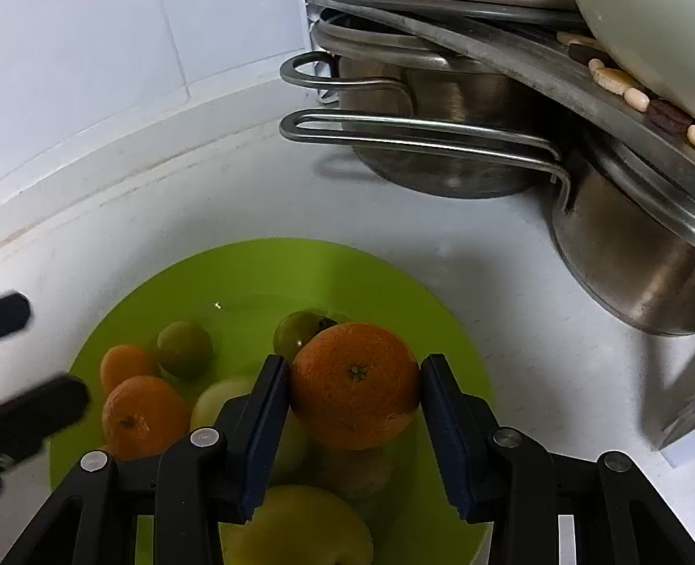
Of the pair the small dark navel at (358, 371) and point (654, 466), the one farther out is point (654, 466).
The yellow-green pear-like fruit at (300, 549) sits 9.5 centimeters from the camera.
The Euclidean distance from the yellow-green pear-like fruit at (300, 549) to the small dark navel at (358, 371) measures 5.9 centimeters.
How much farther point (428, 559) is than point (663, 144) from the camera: 3.2 centimeters.
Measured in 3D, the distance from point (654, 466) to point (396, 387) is 15.2 centimeters.
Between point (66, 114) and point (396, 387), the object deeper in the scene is point (66, 114).
